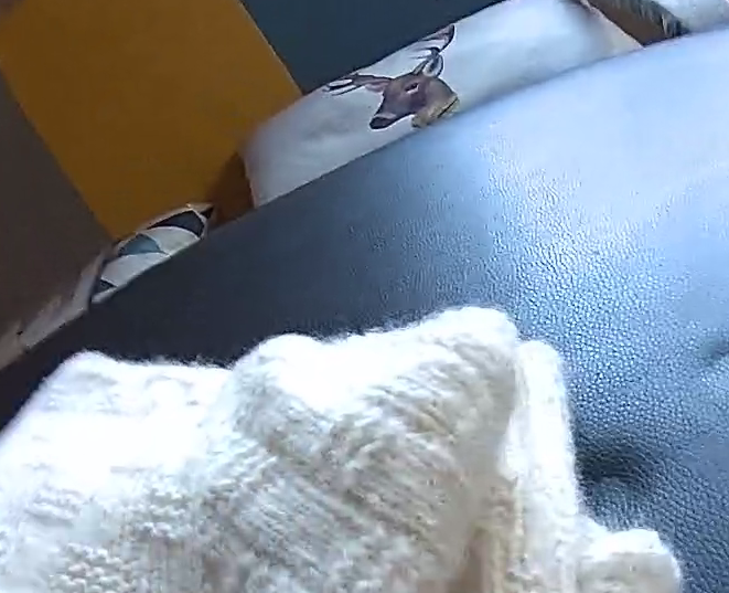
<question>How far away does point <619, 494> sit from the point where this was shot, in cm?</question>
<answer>16.7</answer>
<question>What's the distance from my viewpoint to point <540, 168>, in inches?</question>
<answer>13.0</answer>
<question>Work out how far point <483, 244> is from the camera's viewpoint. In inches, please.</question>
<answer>11.7</answer>
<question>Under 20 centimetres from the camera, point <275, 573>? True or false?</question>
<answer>True.</answer>
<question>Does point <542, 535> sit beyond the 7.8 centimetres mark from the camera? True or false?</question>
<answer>True.</answer>
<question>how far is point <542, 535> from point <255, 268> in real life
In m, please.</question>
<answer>0.309</answer>
